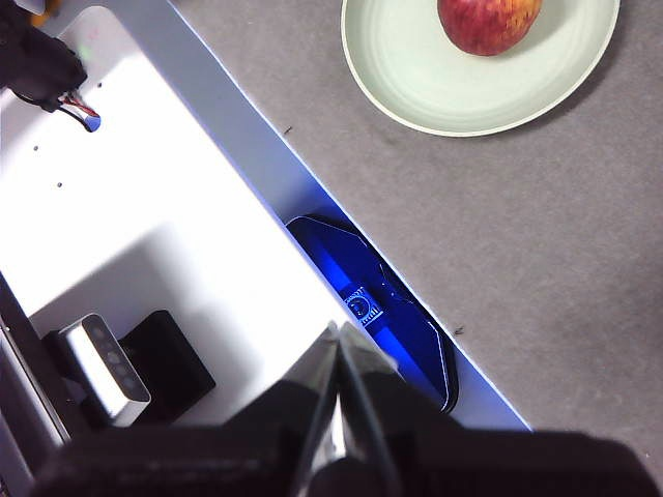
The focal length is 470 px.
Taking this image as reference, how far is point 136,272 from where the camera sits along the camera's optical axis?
41.9 centimetres

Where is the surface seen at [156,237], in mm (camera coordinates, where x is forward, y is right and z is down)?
(417, -163, -8)

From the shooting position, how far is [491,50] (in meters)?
0.343

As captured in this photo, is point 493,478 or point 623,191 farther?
point 623,191

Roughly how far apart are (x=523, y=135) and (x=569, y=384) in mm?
186

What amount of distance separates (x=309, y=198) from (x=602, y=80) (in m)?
0.911

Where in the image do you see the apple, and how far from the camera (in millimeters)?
(489,23), 315 millimeters

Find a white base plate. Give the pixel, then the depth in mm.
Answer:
[135,207], 426 mm

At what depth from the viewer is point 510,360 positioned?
0.344 m

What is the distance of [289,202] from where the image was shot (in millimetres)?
1231

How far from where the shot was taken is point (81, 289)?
431 millimetres

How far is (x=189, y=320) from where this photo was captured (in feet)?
1.321

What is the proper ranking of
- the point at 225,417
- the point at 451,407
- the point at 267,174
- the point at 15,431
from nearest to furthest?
1. the point at 15,431
2. the point at 225,417
3. the point at 451,407
4. the point at 267,174

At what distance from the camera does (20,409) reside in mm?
269

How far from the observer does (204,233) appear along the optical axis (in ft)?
1.335

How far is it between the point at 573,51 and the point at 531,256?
0.504 ft

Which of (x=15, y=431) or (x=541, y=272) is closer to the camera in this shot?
(x=15, y=431)

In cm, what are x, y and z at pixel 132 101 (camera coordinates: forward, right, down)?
(43.8, -19.4, -13.6)

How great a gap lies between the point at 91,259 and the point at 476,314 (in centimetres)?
34.2
